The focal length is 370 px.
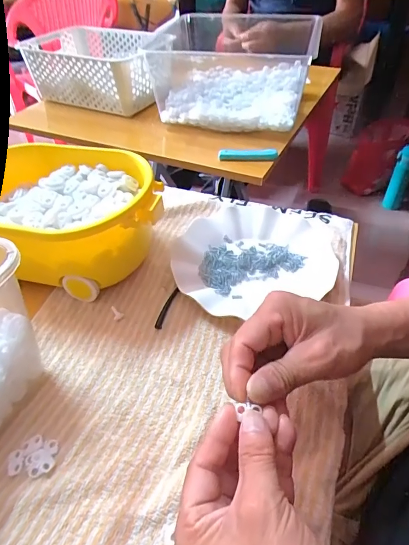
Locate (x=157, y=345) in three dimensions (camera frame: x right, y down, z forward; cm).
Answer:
(-4.7, 7.3, 36.7)

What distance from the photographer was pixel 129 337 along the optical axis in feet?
1.226

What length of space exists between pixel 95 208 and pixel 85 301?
103 mm

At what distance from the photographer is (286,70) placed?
816 millimetres

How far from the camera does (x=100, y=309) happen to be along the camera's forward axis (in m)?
0.399

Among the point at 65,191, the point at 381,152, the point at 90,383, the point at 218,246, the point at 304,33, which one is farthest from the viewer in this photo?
the point at 381,152

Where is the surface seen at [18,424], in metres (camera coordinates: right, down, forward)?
(-0.158, 0.130, 0.315)

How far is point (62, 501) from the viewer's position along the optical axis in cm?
27.5

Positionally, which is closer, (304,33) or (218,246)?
(218,246)

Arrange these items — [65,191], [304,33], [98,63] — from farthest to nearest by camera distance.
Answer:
[304,33], [98,63], [65,191]

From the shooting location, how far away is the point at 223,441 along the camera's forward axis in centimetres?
23.4

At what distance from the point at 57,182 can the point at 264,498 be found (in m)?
0.383

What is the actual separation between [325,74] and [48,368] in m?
0.947

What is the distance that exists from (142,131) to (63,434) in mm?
593

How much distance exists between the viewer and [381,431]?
361 mm

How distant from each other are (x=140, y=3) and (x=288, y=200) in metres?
1.259

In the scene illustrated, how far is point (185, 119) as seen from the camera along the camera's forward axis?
70.6cm

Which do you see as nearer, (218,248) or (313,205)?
(218,248)

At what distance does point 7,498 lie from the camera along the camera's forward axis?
10.89 inches

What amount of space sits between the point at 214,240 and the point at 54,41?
0.719 meters

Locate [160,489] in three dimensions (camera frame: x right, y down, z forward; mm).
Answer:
(-33, 164, 279)

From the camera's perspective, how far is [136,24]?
1911 mm

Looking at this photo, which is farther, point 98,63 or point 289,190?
point 289,190
